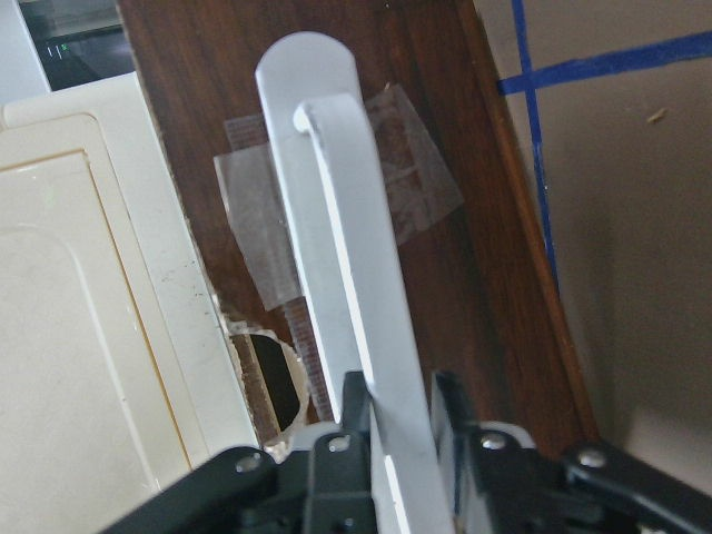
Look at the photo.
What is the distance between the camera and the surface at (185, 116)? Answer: around 0.28 m
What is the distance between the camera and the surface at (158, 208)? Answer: around 0.29 m
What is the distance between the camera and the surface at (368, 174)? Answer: around 0.14 m
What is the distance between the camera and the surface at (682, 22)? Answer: around 0.20 m
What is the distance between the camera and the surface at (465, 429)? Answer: around 0.12 m
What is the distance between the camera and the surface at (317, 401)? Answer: around 0.29 m
